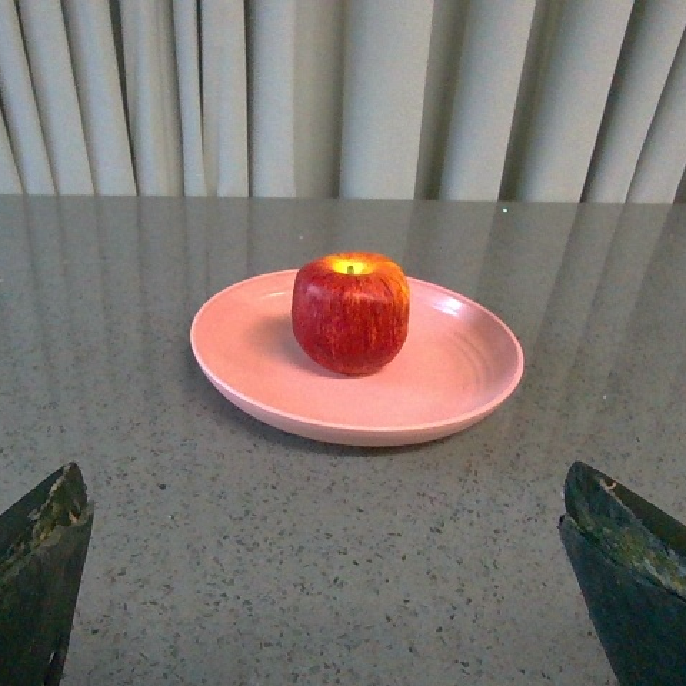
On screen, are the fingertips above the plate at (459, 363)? no
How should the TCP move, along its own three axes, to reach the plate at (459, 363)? 11.2 cm to the right, 11.4 cm down and 22.4 cm forward
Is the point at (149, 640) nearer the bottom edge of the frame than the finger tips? yes
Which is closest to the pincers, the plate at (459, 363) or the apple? apple
